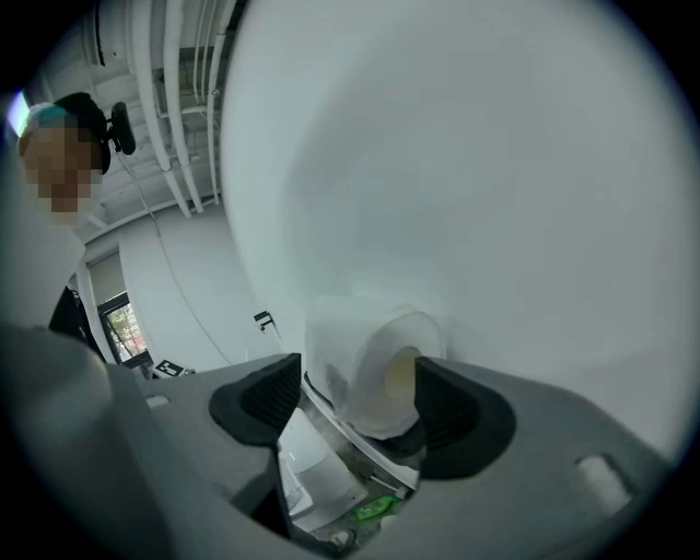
distance from camera to the spot at pixel x=288, y=313: 57.4 cm.
larger camera distance the spot at pixel x=286, y=202 or the spot at pixel x=275, y=246: The spot at pixel x=275, y=246.
farther item, the spot at pixel x=299, y=130 vs the spot at pixel x=257, y=236: The spot at pixel x=257, y=236.
estimated 3D distance, the spot at pixel x=275, y=246 to the spot at pixel x=286, y=202: 16.6 cm.
